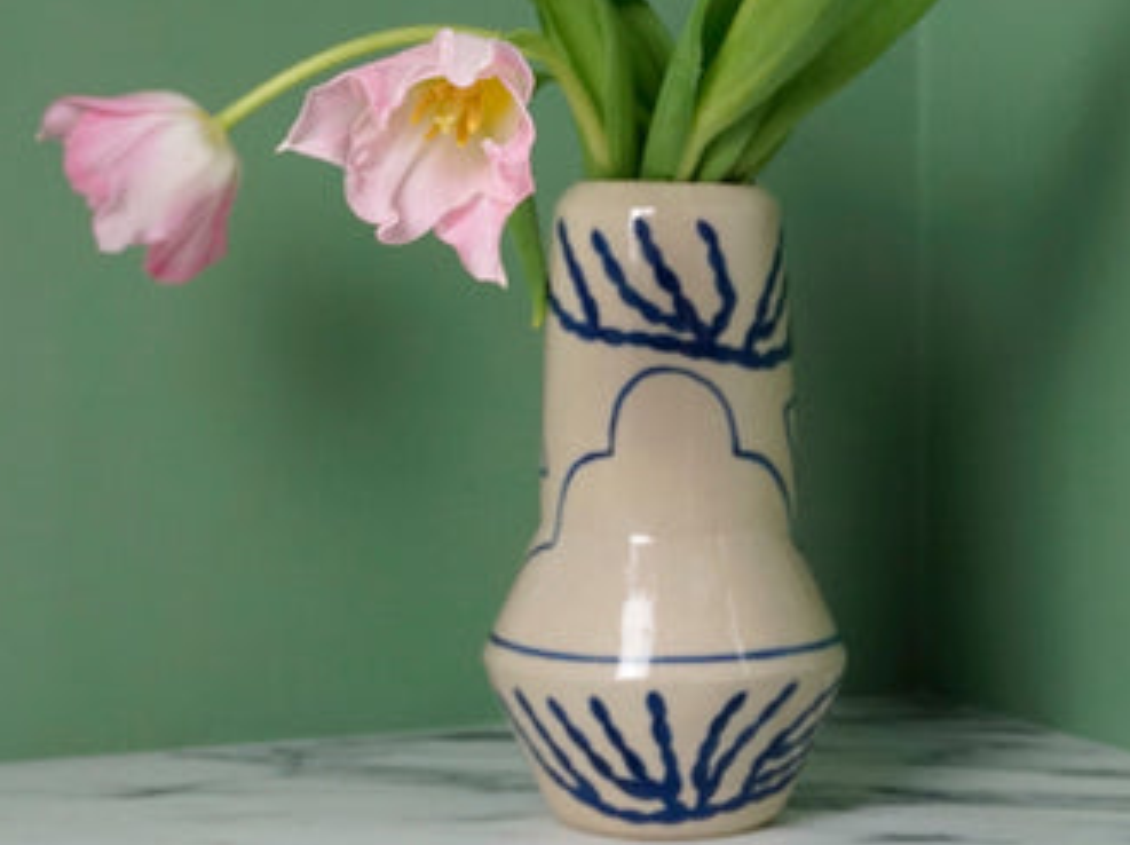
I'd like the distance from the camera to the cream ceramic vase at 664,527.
1.133 m

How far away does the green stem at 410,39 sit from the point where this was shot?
1.146 m

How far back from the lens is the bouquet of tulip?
1.141 m

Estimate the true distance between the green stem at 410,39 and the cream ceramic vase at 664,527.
0.182 m

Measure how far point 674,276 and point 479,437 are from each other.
0.203 m

